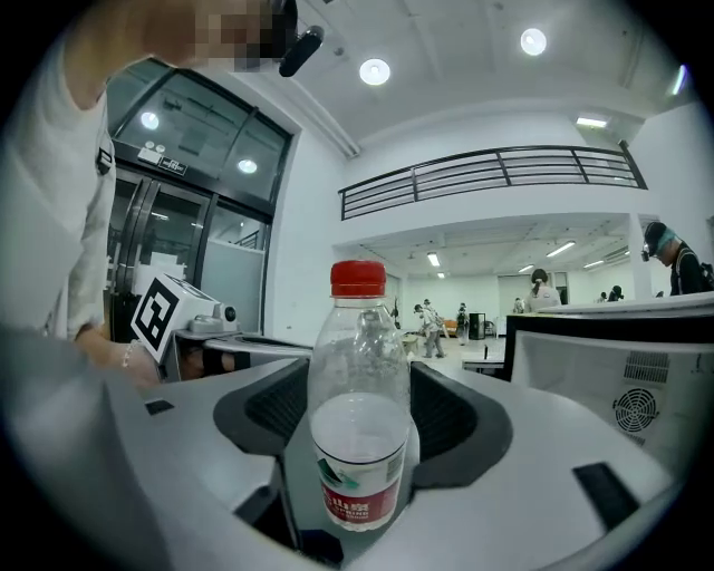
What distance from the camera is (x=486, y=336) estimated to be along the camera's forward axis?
5.126 m

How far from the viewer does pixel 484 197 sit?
1.886 meters

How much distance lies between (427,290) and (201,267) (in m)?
6.498

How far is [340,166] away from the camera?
3613 mm

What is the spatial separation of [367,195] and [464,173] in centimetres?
180.9

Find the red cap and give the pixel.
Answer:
(357, 278)

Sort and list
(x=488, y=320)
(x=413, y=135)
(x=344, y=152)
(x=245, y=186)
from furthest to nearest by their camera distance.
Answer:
1. (x=488, y=320)
2. (x=344, y=152)
3. (x=413, y=135)
4. (x=245, y=186)

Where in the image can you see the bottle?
(357, 412)

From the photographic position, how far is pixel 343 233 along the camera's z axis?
318.2 cm

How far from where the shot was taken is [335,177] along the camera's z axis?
342.3 centimetres

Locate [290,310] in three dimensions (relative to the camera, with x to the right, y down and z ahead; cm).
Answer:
(-100.3, 45.2, 241.1)

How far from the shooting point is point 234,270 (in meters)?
2.037

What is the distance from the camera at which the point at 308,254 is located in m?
2.763

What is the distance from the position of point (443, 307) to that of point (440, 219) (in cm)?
480.9

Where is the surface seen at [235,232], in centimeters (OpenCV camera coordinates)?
(-175.6, -69.0, 209.2)

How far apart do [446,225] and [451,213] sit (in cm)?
18.6

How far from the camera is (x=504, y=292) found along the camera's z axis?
199.06 inches

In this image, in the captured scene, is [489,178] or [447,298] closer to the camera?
[489,178]

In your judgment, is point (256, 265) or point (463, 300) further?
point (463, 300)
